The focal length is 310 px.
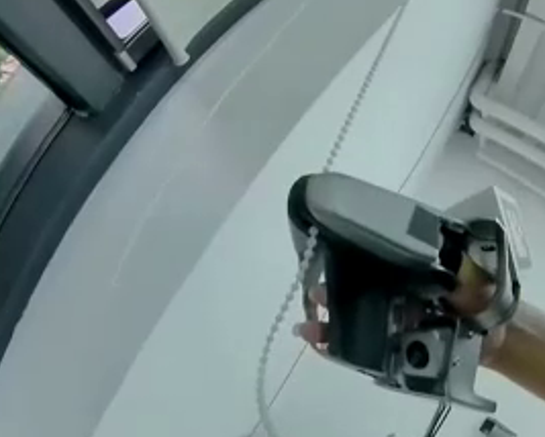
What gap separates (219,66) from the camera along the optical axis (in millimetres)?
465

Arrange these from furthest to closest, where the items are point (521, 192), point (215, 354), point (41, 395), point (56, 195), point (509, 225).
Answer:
1. point (521, 192)
2. point (215, 354)
3. point (56, 195)
4. point (41, 395)
5. point (509, 225)

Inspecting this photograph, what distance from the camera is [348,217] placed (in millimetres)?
145

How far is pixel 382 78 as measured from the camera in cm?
50.8

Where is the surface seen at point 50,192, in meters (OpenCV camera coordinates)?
(-0.322, -0.053, 0.414)

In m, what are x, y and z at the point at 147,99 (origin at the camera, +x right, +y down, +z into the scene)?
(-0.179, -0.180, 0.449)

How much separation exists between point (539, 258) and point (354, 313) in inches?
83.99

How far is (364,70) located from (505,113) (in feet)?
5.360

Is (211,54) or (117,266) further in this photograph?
(211,54)

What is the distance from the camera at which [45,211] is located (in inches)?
15.81

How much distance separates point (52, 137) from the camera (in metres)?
0.467

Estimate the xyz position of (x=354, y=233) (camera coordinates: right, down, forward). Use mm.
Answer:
(39, 7, 148)

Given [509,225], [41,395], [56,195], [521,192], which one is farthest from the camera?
[521,192]

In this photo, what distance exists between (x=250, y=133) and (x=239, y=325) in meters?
0.309

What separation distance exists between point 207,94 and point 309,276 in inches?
13.73

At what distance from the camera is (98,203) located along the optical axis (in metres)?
0.417

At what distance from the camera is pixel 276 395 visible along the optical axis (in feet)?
3.509

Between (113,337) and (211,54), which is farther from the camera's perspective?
(211,54)

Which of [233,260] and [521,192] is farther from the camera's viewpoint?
[521,192]

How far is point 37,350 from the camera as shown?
352 millimetres

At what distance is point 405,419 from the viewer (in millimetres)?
1288

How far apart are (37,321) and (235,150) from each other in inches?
14.27

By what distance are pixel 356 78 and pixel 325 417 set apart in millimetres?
1570
